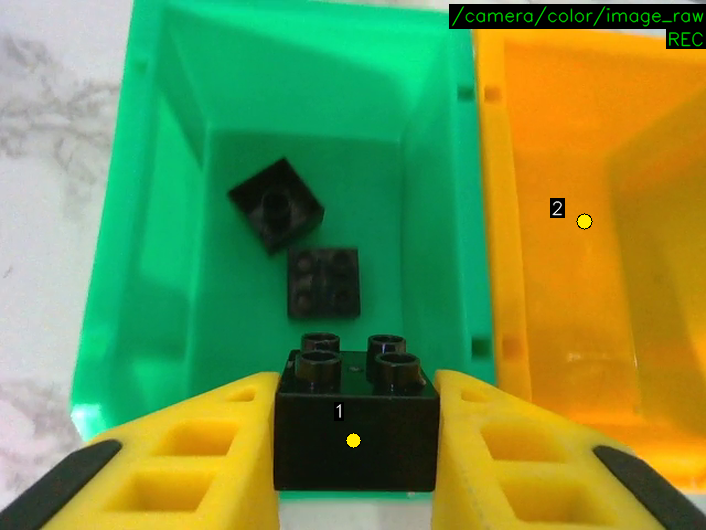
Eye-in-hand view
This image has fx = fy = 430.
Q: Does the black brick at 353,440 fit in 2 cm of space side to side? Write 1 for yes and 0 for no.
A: 0
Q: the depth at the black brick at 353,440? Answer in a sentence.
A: The depth is 8.1 cm.
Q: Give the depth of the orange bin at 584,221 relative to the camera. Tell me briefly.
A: Close to 23.3 cm.
